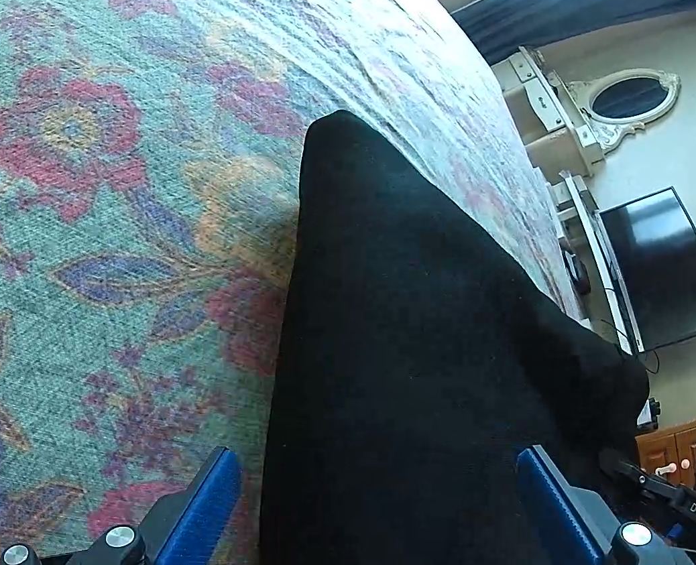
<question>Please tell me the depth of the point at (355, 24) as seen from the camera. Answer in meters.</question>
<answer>0.45</answer>
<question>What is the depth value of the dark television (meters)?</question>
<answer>1.67</answer>
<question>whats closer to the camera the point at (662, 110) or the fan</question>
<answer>not in frame</answer>
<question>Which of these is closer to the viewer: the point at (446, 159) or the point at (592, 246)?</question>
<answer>point at (446, 159)</answer>
